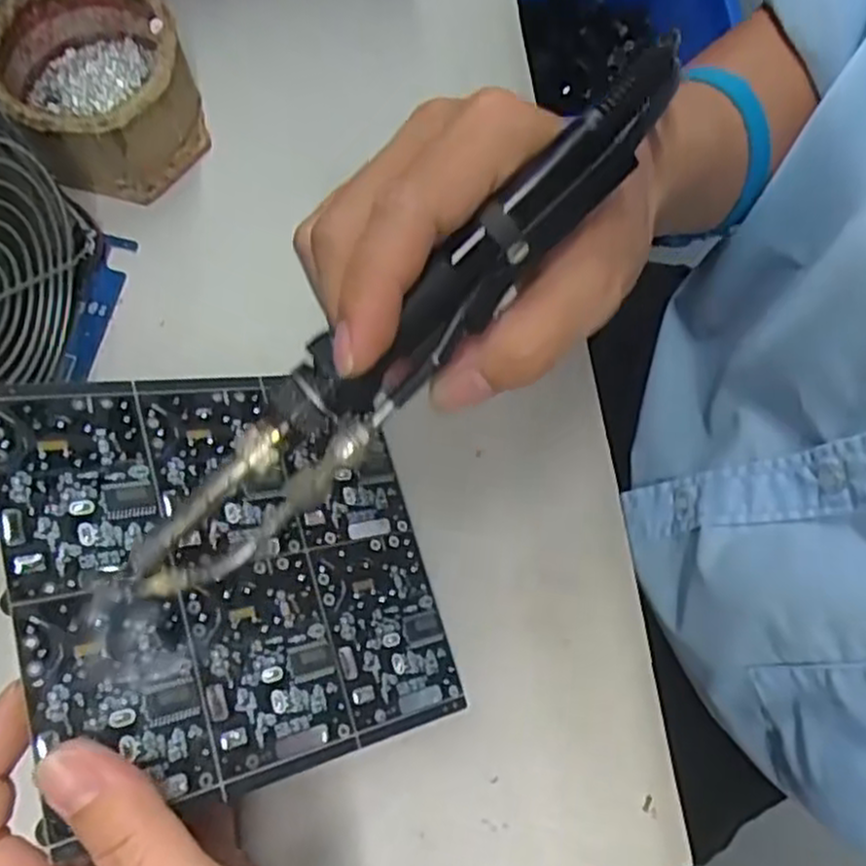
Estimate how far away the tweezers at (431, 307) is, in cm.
21.7
